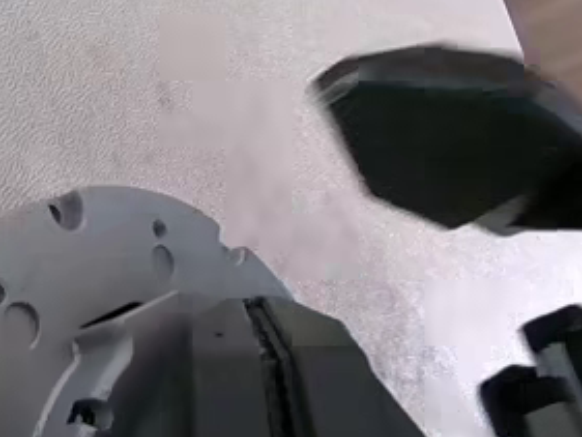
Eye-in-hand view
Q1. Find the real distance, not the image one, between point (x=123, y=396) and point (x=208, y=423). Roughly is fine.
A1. 1 in

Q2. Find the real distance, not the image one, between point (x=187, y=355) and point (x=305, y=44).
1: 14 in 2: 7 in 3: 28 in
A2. 2

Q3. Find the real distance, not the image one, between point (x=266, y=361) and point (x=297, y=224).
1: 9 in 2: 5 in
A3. 2

